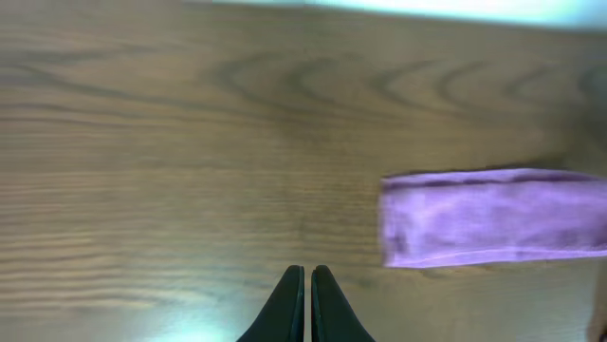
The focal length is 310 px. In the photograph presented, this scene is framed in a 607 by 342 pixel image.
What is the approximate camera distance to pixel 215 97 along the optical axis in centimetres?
35.8

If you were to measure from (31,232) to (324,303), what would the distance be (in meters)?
0.37

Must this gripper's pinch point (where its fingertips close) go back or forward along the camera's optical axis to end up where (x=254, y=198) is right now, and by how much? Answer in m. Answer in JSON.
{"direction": "forward", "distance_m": 0.255}

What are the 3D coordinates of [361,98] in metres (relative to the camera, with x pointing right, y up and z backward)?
(0.071, 0.093, -0.393)

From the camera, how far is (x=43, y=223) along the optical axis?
1.009ft

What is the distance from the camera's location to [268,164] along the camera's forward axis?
0.36 metres

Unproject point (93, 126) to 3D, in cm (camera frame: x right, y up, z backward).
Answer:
(-22.9, 4.8, -32.9)

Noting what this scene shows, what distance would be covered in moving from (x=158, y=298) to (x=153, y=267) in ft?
0.11

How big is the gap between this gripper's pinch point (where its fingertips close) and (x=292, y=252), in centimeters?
26.1

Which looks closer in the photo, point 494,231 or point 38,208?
point 38,208

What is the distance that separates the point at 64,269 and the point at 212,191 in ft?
0.53

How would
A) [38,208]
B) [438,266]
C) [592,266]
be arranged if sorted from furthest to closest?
[592,266], [438,266], [38,208]

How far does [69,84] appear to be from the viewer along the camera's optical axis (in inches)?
13.02

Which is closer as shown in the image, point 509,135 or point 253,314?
point 253,314

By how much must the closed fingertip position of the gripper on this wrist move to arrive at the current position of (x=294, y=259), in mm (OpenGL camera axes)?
(-12, -66, -254)

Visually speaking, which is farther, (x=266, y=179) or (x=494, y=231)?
(x=494, y=231)

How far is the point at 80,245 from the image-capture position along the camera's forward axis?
31.1cm

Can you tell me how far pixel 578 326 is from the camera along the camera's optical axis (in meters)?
0.40

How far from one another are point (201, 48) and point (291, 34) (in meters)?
0.11

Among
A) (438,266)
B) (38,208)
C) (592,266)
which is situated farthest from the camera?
(592,266)

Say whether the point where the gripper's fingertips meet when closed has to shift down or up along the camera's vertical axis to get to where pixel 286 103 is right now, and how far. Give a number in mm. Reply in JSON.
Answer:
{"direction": "up", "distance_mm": 116}

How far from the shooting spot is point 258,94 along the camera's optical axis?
0.37 m

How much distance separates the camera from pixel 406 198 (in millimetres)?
385

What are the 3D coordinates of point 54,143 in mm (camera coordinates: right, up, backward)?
(-264, 29, -320)

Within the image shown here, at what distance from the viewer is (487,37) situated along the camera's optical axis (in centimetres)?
44.6

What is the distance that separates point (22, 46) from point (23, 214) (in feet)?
0.59

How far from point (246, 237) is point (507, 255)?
0.34m
